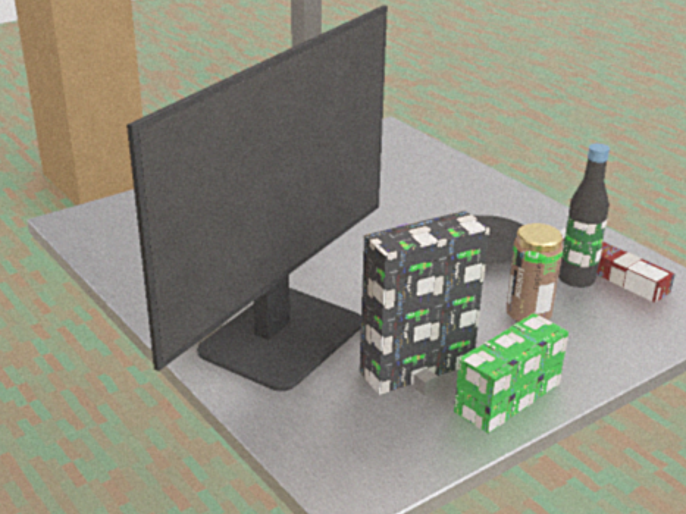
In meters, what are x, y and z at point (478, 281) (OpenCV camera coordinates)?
(0.182, 0.033, 1.325)

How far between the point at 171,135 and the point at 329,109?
328 millimetres

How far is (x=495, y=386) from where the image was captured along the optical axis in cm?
123.6

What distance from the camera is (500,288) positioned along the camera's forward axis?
1.58 meters

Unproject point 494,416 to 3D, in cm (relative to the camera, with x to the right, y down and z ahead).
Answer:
(19.6, 20.6, 126.5)

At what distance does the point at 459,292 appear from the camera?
1318 mm

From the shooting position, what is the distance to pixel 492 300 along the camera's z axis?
1.55 m

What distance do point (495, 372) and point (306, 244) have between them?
0.35m

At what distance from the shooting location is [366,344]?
1337 mm

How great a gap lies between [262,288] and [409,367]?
0.754 feet

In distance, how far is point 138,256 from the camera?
1648 millimetres

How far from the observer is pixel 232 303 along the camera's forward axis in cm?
130.1

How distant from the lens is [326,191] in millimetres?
1427

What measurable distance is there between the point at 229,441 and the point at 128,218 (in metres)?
0.62

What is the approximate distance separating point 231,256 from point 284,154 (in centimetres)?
15.4

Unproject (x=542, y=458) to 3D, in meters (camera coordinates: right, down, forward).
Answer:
(0.498, 0.503, 2.432)

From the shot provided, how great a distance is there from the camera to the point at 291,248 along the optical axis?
54.70 inches
